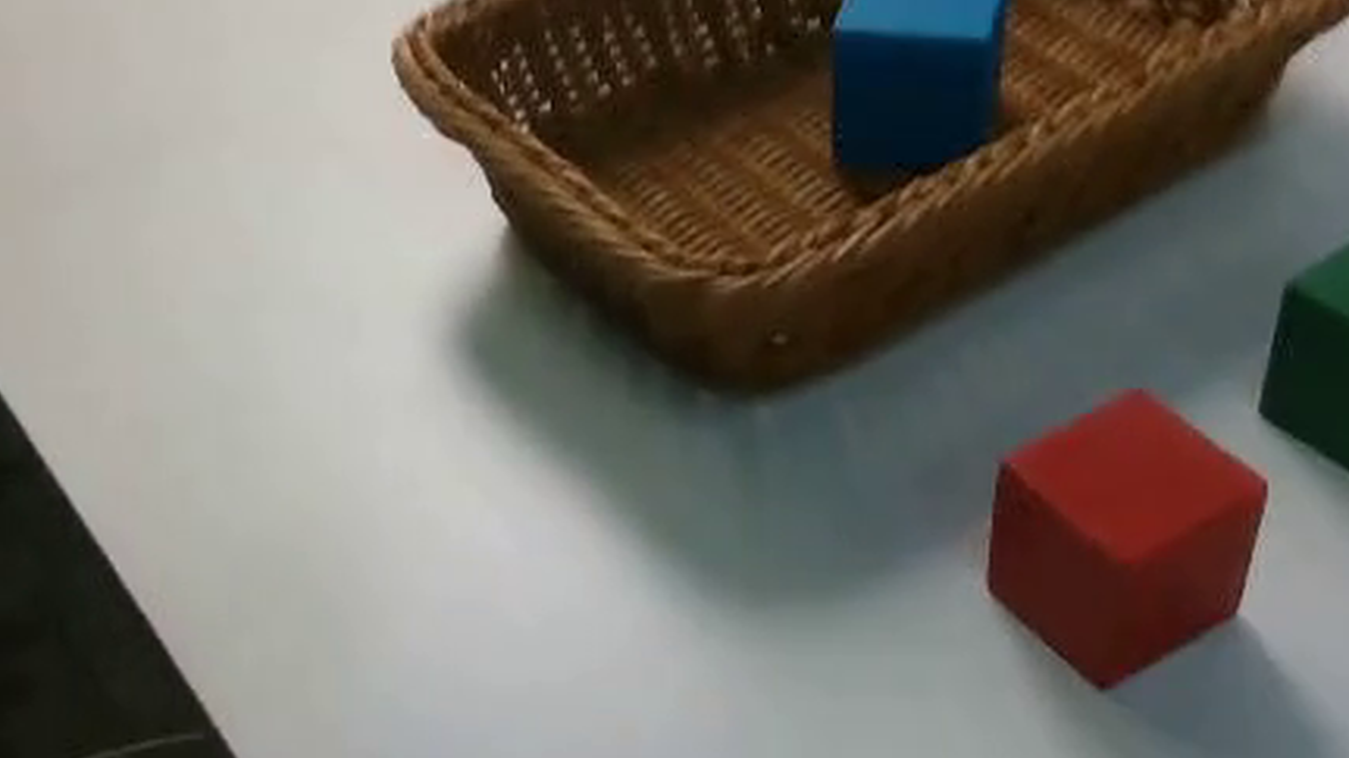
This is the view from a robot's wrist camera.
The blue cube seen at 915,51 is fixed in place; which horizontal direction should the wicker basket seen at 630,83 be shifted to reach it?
Right
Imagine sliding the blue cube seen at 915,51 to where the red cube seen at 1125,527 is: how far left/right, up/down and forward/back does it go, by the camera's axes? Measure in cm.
3.3 cm right, 16.2 cm down and 13.5 cm back
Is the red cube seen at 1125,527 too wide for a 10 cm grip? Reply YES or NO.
NO
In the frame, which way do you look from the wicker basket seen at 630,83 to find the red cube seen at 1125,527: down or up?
Down
